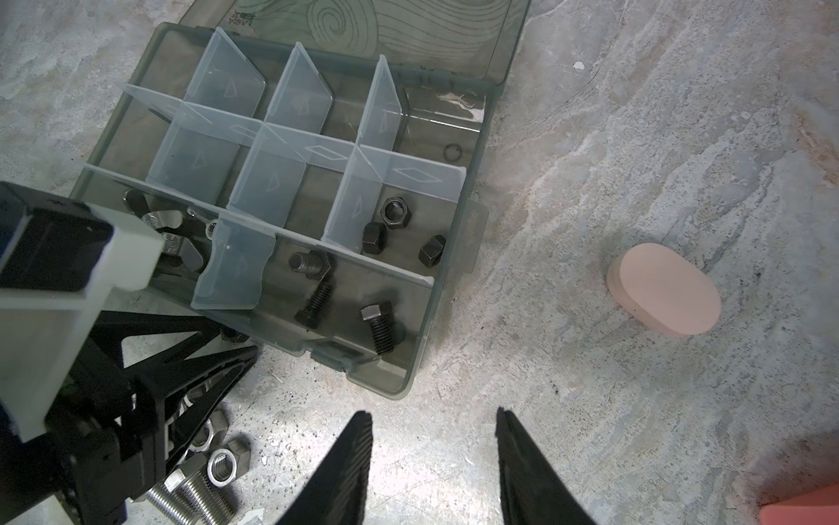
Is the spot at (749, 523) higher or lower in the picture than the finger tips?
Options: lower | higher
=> lower
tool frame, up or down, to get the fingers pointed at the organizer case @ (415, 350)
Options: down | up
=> down
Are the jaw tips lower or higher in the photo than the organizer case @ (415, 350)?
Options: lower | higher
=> lower
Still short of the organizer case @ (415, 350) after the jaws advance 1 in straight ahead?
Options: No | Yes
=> Yes
